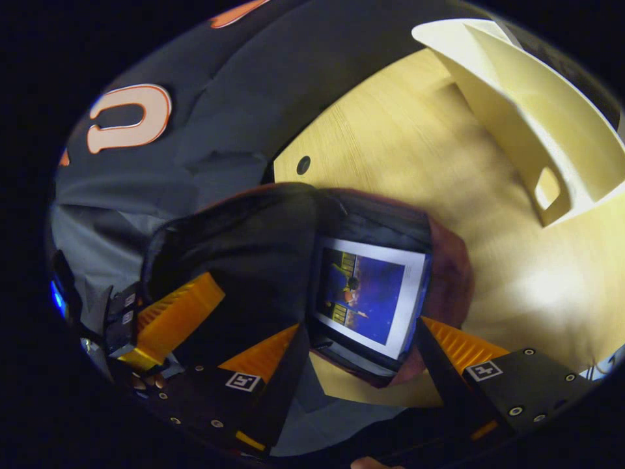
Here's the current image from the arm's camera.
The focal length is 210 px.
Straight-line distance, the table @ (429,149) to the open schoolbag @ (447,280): 224 millimetres.
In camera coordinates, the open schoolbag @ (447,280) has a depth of 194 millimetres.
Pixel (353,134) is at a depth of 386 millimetres.
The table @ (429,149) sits 260 millimetres from the camera.
